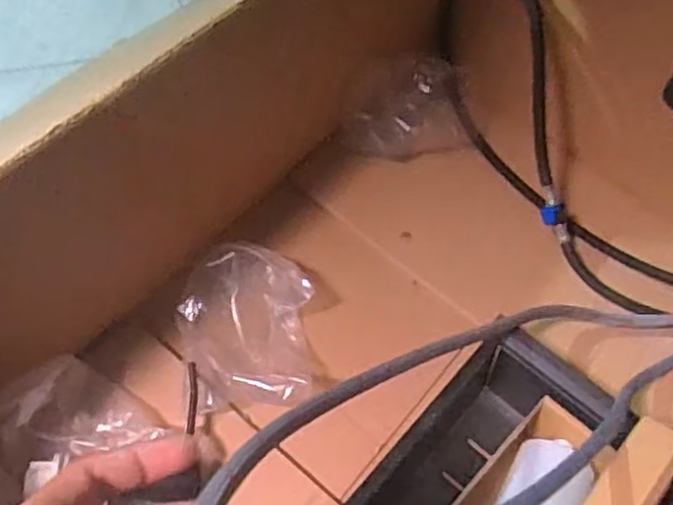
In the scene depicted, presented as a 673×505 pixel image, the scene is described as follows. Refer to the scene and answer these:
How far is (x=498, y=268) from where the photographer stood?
655 mm

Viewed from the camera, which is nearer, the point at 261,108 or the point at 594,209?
the point at 261,108

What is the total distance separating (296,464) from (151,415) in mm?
116

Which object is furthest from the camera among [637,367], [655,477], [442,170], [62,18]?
[62,18]

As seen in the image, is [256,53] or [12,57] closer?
[256,53]

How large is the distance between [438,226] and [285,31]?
0.741 ft

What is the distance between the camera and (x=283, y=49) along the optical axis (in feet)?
2.174

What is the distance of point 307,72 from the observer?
669mm

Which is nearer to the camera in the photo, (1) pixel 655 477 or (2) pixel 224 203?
(1) pixel 655 477

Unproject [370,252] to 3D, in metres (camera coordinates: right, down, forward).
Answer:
(0.031, 0.000, 0.659)

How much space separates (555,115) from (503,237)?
0.142 metres

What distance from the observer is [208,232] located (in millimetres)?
644

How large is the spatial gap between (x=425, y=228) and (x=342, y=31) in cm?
19.8

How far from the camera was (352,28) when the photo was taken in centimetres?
67.2

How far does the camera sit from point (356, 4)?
26.32 inches

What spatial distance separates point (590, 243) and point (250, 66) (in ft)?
1.172

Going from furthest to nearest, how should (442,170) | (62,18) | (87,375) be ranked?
(62,18), (442,170), (87,375)

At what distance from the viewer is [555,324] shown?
2.113ft

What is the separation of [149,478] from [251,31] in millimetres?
468

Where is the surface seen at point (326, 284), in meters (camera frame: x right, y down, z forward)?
(-0.009, 0.028, 0.638)

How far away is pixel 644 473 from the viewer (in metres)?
0.446

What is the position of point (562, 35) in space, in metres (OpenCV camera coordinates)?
(0.209, -0.201, 0.675)

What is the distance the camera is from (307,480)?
540 mm
